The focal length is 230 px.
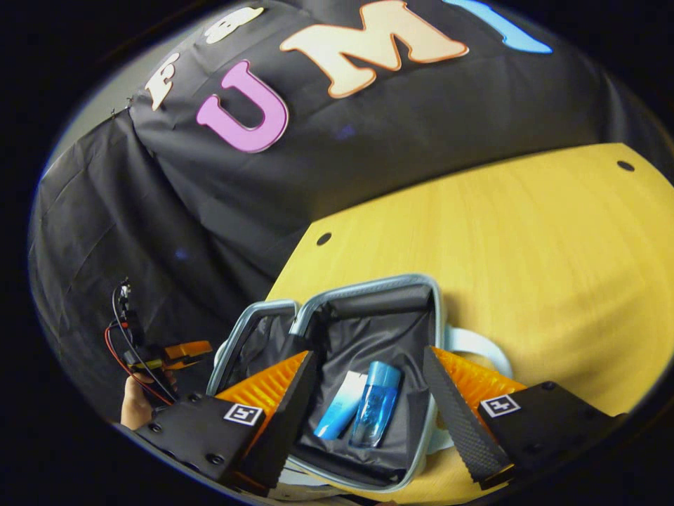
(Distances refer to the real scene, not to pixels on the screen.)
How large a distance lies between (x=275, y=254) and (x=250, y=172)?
1.291ft

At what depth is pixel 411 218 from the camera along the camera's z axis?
0.490m

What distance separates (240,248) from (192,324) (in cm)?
51.6

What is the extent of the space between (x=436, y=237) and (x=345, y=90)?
0.441 m

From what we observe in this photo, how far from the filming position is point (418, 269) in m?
0.379

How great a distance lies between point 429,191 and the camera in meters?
0.527

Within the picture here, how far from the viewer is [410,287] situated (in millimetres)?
272

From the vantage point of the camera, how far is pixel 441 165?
1.636 feet

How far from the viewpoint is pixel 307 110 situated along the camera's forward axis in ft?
1.490

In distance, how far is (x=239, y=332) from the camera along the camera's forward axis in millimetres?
470

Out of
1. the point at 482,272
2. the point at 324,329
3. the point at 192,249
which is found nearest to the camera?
the point at 482,272

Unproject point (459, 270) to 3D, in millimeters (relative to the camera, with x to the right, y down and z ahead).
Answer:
(195, 32, 321)

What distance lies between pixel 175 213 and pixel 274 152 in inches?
19.58

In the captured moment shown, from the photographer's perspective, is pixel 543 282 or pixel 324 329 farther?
pixel 324 329

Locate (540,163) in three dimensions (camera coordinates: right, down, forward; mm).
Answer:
(482, -260, 335)

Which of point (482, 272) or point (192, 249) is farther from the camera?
point (192, 249)

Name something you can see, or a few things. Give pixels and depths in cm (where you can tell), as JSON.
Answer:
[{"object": "yellow wooden table", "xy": [512, 232], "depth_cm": 29.5}, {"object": "light-blue suitcase", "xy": [436, 308], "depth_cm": 23.5}, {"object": "clear blue bottle", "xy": [375, 404]}, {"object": "white-and-blue tube", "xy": [341, 414], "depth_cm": 21.9}]

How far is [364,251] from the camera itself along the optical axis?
19.96 inches
